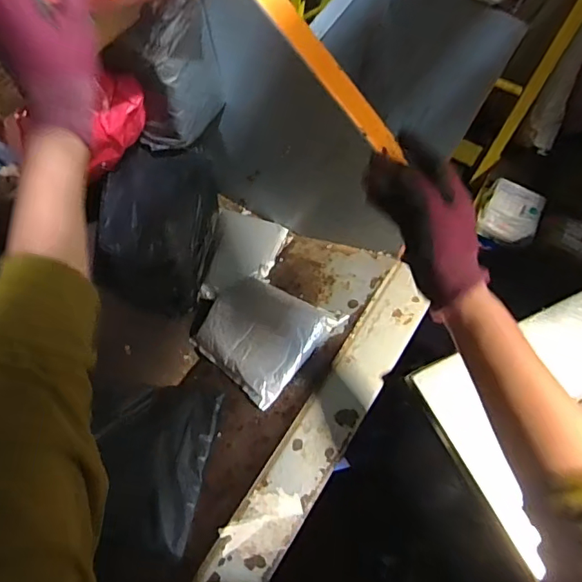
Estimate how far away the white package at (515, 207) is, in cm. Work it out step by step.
Edges: (477, 208), (543, 208)
True size ≈ 22.6 cm
Size in the image = 543 − 477 = 66 px
Focal length ≈ 500 px
Distance = focal length × true size / size in the image = 500 × 22.6 / 66 = 171.2 cm
